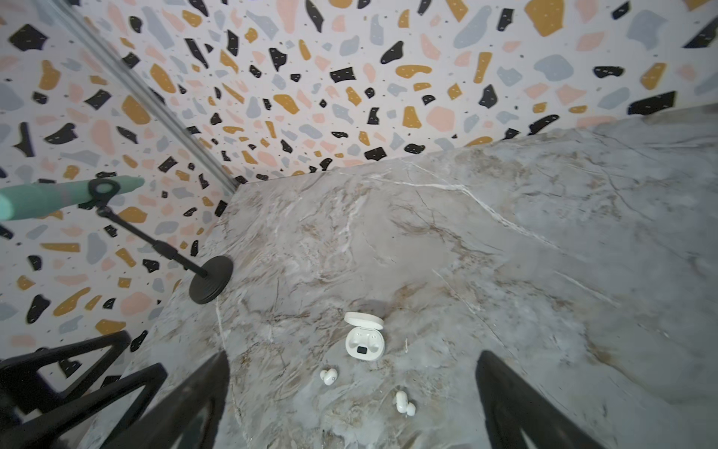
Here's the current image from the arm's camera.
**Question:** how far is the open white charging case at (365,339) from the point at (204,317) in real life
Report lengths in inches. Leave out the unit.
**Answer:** 15.4

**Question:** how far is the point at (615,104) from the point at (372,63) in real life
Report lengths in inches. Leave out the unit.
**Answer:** 17.2

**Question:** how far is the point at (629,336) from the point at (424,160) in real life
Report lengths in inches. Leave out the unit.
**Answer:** 16.2

